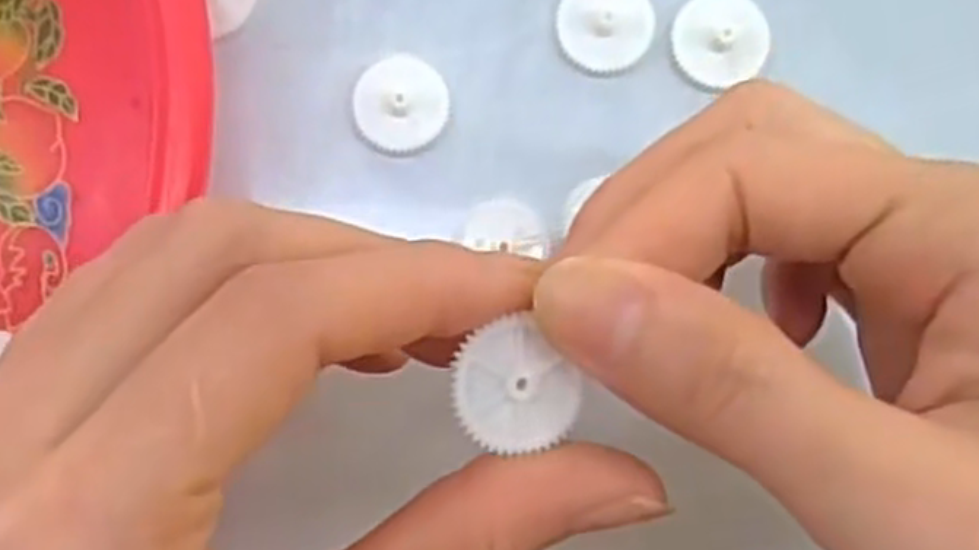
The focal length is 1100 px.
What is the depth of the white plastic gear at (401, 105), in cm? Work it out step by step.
Opposite edges: (400, 53), (400, 156)
Real size ≈ 2.3 cm
Size in the image = 156 − 53 = 103 px
Distance from the camera = focal length × real size / size in the image = 1100 × 2.3 / 103 = 24.6 cm
